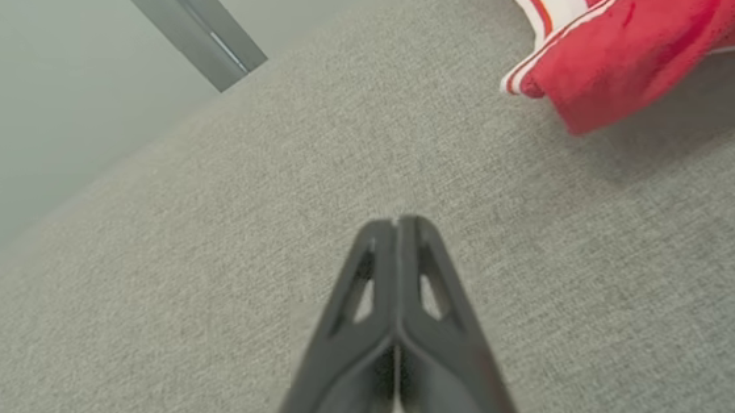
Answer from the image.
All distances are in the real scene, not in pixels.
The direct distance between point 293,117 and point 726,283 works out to 0.229 meters.
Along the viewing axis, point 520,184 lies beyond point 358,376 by 0.143 meters.
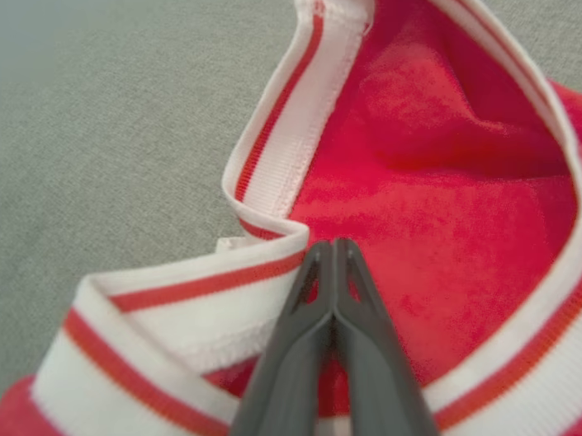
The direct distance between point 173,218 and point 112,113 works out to 0.118 meters.
